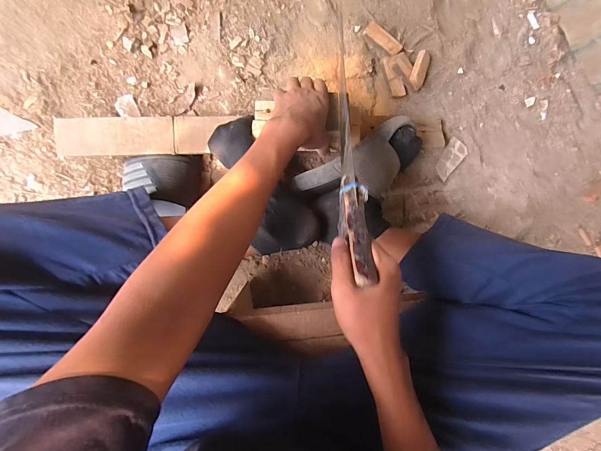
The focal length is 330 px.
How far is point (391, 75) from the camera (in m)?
0.571
